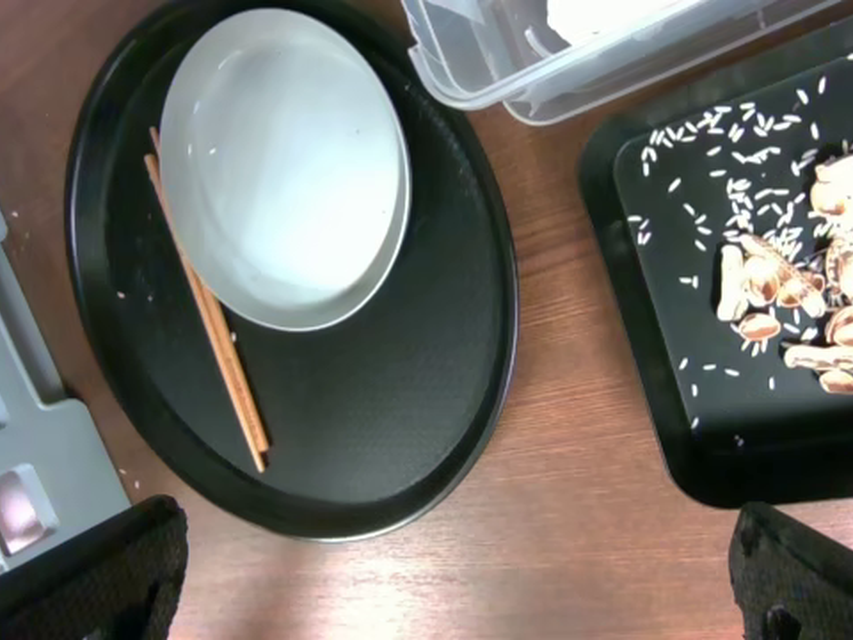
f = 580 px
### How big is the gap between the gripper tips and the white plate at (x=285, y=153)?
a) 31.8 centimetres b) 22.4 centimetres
a) 31.8 centimetres

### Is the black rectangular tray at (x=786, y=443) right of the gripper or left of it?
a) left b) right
b) right

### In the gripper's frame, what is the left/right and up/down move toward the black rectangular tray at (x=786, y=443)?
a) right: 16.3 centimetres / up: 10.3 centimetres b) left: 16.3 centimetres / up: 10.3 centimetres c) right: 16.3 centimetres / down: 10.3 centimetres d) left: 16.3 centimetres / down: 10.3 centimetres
c) right: 16.3 centimetres / down: 10.3 centimetres

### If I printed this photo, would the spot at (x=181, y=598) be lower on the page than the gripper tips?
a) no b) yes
b) yes

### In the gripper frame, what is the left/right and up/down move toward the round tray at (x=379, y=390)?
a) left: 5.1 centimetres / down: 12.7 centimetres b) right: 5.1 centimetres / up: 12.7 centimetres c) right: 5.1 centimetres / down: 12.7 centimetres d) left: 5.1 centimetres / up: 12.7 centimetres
a) left: 5.1 centimetres / down: 12.7 centimetres

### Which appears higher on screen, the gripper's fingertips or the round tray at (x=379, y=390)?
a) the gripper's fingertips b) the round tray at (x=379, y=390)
b) the round tray at (x=379, y=390)

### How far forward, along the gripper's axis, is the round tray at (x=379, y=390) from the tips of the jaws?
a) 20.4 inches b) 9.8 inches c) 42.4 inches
b) 9.8 inches

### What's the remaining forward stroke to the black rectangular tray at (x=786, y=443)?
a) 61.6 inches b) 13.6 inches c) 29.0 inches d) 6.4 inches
d) 6.4 inches

